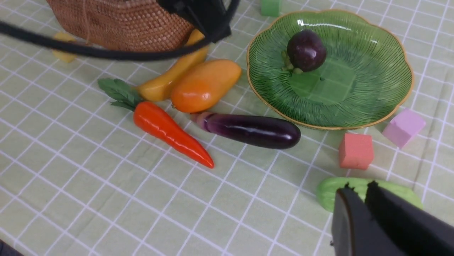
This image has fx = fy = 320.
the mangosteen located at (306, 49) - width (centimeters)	5.4
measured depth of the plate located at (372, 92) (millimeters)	514
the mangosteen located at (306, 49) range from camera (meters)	0.483
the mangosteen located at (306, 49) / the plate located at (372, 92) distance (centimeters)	13.0
